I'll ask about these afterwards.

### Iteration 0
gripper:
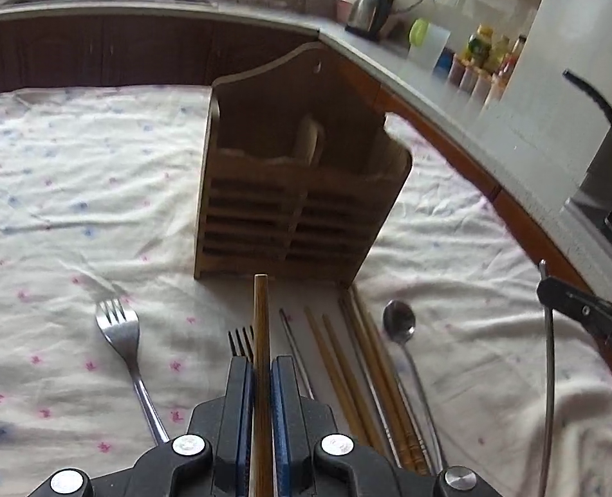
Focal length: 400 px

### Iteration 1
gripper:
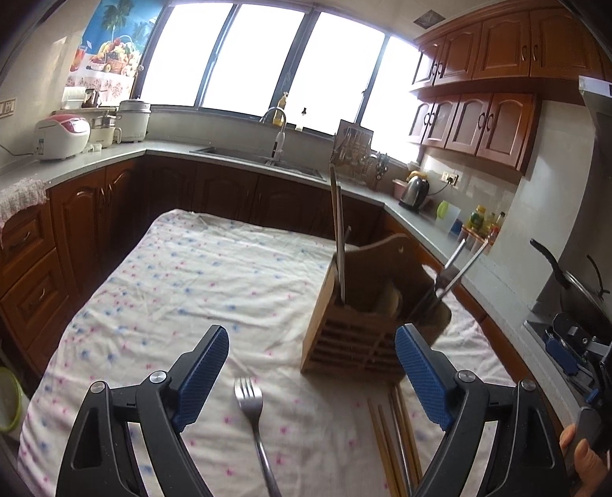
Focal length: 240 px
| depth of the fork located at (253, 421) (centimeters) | 21.3 |

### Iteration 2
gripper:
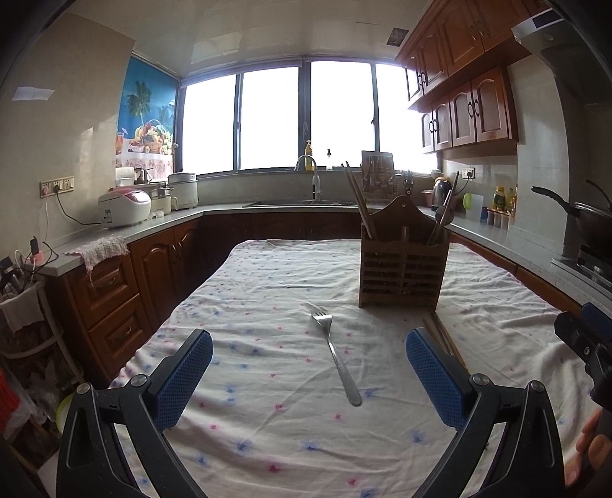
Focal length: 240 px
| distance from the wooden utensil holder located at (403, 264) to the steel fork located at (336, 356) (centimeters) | 19.0 |
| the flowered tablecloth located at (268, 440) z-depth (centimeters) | 17.5 |
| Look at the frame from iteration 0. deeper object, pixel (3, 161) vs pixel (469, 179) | pixel (469, 179) |
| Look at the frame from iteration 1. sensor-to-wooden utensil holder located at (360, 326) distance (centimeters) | 26.3 |
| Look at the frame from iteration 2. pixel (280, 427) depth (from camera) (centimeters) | 19.1 |
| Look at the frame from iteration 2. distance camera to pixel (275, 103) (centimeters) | 189.0 |
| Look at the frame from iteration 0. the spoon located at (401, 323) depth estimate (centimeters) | 38.3 |
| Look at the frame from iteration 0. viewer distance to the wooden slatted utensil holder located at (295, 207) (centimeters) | 32.7 |
